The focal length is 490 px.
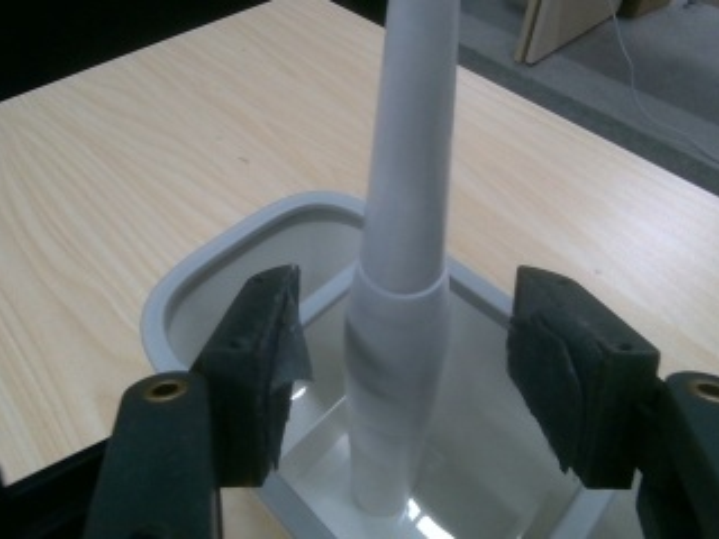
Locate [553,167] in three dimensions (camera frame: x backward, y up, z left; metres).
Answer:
(-0.329, 0.069, -0.131)

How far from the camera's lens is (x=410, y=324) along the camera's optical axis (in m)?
0.095

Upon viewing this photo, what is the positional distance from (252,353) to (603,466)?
54 millimetres

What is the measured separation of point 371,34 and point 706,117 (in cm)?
130.4

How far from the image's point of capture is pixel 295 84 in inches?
15.16

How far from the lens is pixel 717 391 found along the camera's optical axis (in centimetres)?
6.6

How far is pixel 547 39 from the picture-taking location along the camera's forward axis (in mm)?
1431

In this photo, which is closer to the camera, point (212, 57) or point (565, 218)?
point (565, 218)

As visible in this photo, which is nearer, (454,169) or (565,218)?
(565,218)

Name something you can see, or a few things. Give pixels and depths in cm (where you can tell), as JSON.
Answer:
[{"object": "stick", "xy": [403, 270]}, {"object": "tub", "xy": [223, 261], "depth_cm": 14.4}]

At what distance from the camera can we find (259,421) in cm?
7.2

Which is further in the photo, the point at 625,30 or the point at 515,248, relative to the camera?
the point at 625,30

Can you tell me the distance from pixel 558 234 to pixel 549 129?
0.341 ft

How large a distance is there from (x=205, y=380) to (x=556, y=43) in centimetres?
168.8

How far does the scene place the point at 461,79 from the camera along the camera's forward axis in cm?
39.1

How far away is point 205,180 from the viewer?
0.317 meters

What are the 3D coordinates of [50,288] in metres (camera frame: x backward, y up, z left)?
(-0.266, -0.010, 0.169)

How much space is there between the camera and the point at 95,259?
0.278 metres
